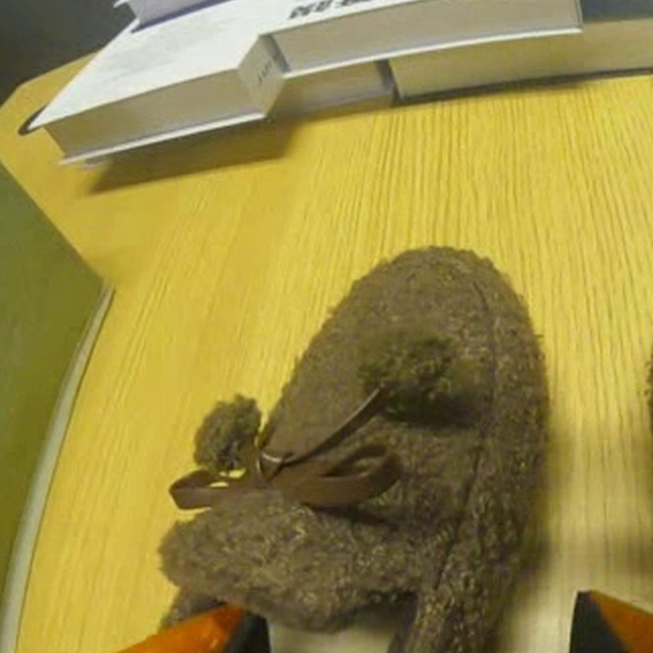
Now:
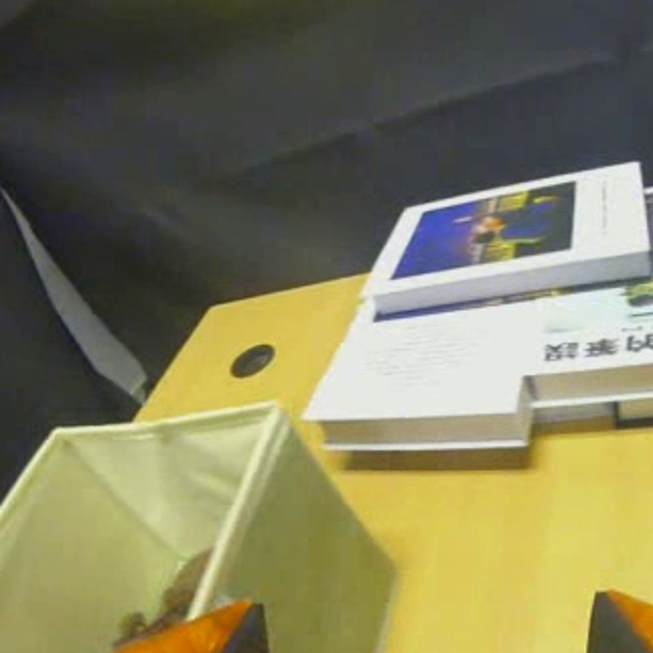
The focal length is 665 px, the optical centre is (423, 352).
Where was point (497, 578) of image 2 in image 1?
[221, 284]
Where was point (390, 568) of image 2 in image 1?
[97, 289]
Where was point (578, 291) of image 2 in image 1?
out of view
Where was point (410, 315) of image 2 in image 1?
[170, 18]
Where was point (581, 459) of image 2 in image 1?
[343, 142]
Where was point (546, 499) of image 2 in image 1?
[293, 188]
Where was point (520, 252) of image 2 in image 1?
out of view
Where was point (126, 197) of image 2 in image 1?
out of view
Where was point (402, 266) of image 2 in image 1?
out of view
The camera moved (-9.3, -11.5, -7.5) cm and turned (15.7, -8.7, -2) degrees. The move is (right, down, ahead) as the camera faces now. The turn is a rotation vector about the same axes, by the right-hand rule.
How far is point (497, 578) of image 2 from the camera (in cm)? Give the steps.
In image 1: (221, 284)
Lens distortion: too large to triangulate
Depth: about 38.6 cm
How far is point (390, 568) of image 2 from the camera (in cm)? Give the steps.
In image 1: (97, 289)
Lens distortion: too large to triangulate
Depth: about 40.5 cm
